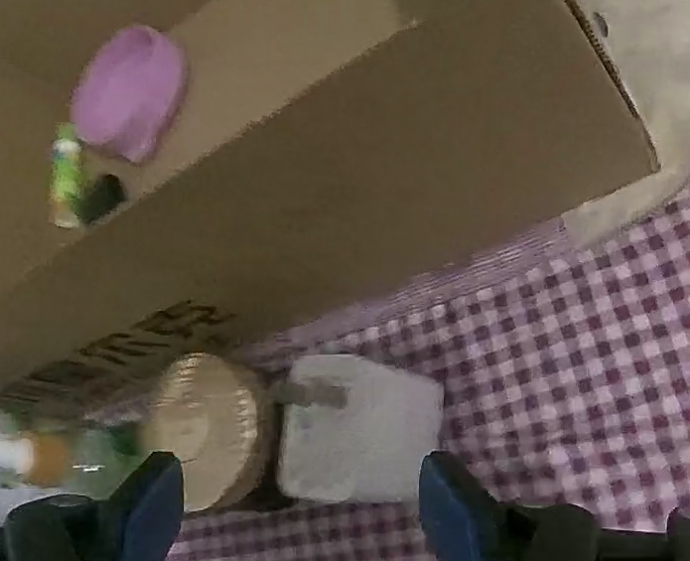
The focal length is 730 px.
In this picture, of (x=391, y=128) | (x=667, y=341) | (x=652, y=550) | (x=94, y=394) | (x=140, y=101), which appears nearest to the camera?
(x=652, y=550)

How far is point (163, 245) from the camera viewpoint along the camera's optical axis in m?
0.205

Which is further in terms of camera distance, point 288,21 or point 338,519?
point 288,21

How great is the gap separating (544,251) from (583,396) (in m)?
0.048

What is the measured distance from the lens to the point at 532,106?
6.87 inches

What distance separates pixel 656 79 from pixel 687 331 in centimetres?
8.3

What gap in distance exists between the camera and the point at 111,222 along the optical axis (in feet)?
0.617

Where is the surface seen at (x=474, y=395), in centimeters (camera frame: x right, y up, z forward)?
(4.1, -3.6, 23.1)

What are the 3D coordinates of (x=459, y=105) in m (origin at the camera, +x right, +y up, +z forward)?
(0.027, 0.041, 0.170)

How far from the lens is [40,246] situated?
37.4cm

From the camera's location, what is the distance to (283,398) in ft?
0.706

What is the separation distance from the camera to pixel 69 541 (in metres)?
0.080

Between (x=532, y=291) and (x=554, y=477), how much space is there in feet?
0.191

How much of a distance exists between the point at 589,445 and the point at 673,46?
5.17 inches

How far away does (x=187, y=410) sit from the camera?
243mm

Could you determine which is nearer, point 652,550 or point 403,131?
point 652,550

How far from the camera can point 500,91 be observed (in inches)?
6.56

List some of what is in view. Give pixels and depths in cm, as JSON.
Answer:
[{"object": "purple bowl", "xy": [132, 102], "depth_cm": 37.1}, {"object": "round gold-lidded tin", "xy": [207, 423], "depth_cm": 23.6}, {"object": "cardboard box", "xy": [308, 228], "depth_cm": 21.1}, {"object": "green tube", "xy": [65, 175], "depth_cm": 39.3}, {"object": "green dropper bottle", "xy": [69, 458], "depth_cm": 24.3}, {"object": "white charger plug", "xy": [358, 434], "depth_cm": 19.9}]
